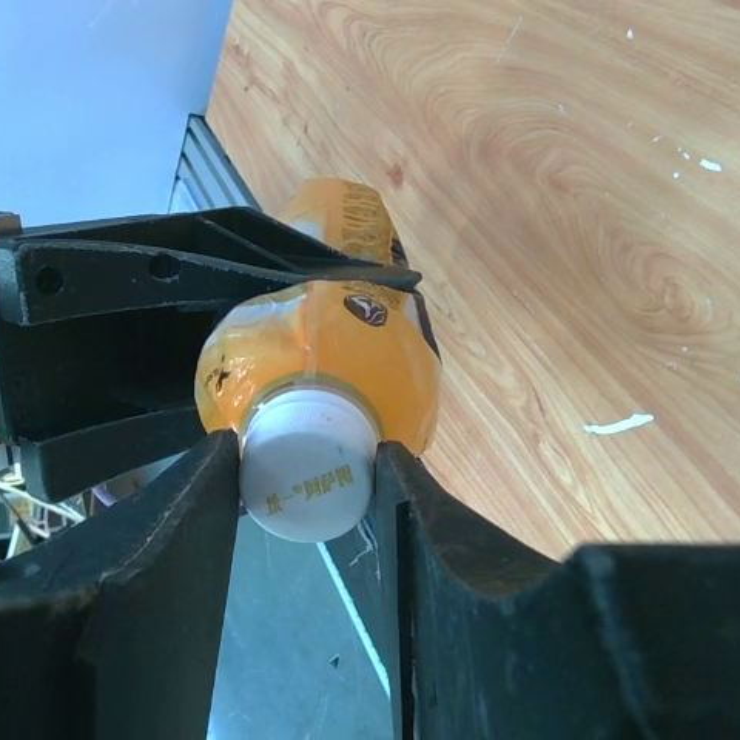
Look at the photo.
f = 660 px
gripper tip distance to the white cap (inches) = 0.5
